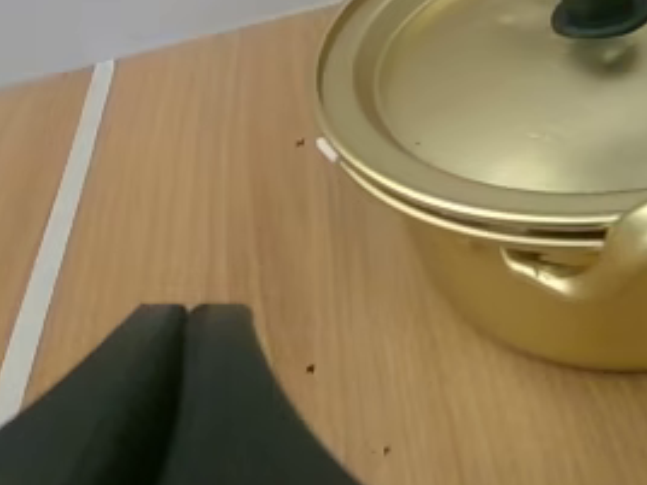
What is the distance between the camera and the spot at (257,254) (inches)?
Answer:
13.5 inches.
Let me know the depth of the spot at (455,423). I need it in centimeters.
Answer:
27.0 centimeters.
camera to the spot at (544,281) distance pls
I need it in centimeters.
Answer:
22.2 centimeters.
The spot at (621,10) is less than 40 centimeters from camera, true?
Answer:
Yes.
